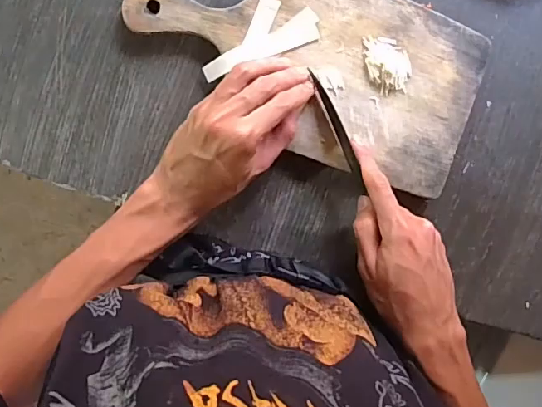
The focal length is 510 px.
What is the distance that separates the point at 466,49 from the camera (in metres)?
0.425

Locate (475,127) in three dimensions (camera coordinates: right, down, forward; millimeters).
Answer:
(197, -69, 459)

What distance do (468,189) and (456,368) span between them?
17.7cm

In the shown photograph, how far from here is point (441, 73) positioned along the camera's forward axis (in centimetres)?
42.8

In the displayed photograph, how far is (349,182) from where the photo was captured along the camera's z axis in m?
0.454

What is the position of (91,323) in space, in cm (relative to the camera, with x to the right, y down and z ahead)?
(-11.6, 8.0, 31.2)

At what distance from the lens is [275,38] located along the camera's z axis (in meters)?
0.404

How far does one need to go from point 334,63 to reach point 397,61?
5.5 cm

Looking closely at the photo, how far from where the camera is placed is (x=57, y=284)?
1.212ft

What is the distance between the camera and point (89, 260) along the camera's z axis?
0.380 m

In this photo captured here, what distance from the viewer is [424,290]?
0.390m

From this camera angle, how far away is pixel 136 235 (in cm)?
39.1

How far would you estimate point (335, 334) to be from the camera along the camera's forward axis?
1.110ft

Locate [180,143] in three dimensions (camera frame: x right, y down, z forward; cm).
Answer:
(-7.0, -4.6, 38.6)

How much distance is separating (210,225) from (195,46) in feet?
0.511

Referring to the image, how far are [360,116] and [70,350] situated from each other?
0.295 m
